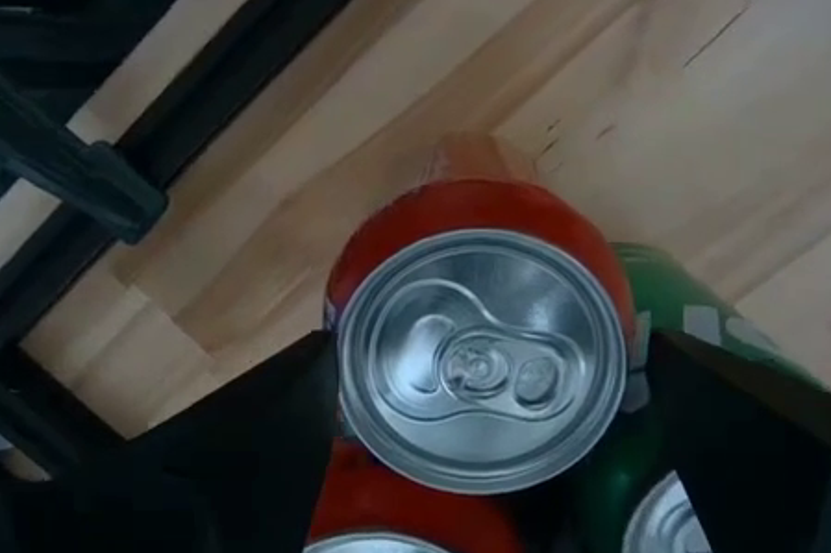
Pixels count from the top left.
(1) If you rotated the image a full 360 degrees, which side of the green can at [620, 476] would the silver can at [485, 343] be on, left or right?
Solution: left
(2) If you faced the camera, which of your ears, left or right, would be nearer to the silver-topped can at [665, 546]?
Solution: left
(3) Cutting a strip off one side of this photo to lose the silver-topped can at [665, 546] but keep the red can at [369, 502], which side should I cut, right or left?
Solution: right
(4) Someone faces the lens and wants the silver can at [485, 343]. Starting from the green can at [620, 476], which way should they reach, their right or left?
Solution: right
